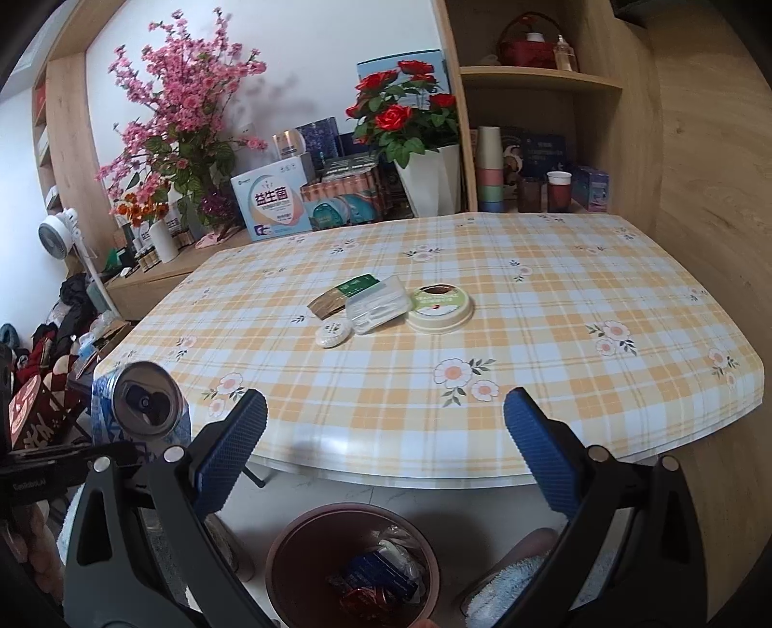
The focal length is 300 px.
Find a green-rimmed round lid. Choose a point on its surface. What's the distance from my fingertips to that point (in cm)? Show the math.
Where the fingertips would meet: pixel (389, 391), depth ≈ 12.9 cm
Green-rimmed round lid: pixel (442, 309), depth ≈ 34.6 cm
Forward = object depth - fingertip depth = 34.6 - 12.9 = 21.7 cm
Right of the fingertips ≈ 6.4 cm
Down from the fingertips ≈ -3.6 cm
Straight-line distance = √(forward² + right² + down²) = √(21.7² + 6.4² + (-3.6)²) = 22.9 cm
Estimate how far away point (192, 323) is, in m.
0.476
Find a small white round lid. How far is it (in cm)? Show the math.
Pixel: (332, 334)
Edges: (315, 339), (352, 328)
Apparent size = √((352 - 315)² + (339 - 328)²) = 39 px
True size ≈ 4.8 cm
Distance from the camera = focal length × true size / apparent size = 300 × 4.8 / 39 = 36.9 cm
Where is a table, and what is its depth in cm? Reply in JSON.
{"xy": [555, 348], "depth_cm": 28.3}
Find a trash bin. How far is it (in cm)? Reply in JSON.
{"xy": [294, 546], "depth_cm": 35.3}
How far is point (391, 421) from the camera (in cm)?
25.4
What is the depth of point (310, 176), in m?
0.791
